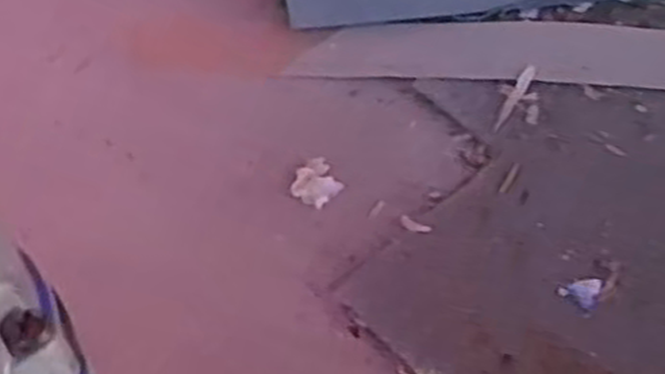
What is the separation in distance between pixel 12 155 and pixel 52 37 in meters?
0.159

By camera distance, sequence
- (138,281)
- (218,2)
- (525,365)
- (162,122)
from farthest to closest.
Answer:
1. (218,2)
2. (162,122)
3. (138,281)
4. (525,365)

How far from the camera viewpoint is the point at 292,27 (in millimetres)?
957

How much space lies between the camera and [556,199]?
819 mm

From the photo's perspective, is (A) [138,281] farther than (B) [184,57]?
No

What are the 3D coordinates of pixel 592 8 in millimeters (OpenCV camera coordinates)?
(254, -174, 948)

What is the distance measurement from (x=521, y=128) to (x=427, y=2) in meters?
0.183

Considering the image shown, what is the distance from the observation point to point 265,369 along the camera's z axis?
0.750 meters

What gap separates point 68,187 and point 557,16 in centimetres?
48.9

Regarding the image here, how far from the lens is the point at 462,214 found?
823 mm

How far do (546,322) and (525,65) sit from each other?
28.7 cm

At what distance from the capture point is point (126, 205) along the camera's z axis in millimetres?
855

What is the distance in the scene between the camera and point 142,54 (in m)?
0.974

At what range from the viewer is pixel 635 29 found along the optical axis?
0.940 meters

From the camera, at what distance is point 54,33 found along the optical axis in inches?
39.93

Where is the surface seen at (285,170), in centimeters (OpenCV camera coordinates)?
(-4.1, -1.4, 86.0)

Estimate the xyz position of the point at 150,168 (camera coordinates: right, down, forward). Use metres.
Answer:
(-0.162, -0.017, 0.870)

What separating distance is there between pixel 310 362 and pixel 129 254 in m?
0.192

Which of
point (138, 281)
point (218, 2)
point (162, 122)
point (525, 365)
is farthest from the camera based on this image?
point (218, 2)

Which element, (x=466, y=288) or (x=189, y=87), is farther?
(x=189, y=87)

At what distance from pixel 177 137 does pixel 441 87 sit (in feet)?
0.809

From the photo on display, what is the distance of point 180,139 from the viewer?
0.883 m
